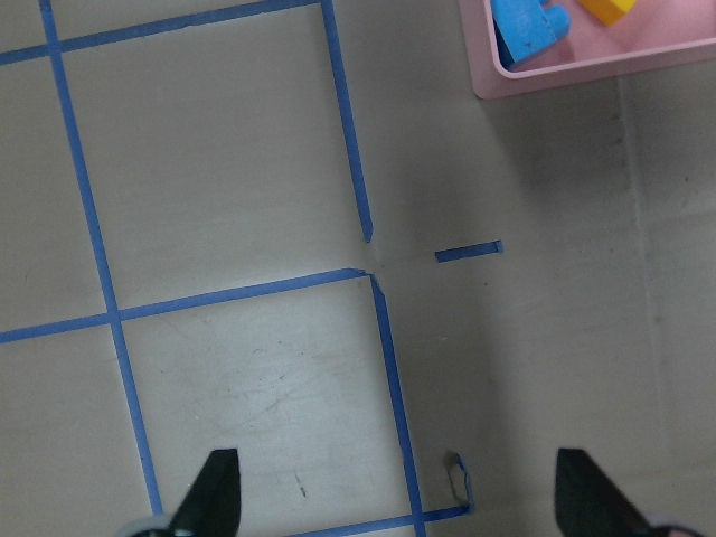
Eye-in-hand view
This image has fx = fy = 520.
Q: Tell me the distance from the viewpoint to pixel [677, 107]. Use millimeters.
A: About 453 mm from the camera.
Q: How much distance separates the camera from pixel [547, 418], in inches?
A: Pixel [547, 418] sits about 18.8 in away.
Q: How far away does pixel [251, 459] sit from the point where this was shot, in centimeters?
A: It's 48.4 cm away.
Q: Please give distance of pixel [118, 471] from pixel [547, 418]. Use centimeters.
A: Looks like 40.3 cm.
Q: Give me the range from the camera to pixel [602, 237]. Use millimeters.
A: 463 mm, roughly.
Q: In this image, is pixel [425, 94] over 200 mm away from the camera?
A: yes
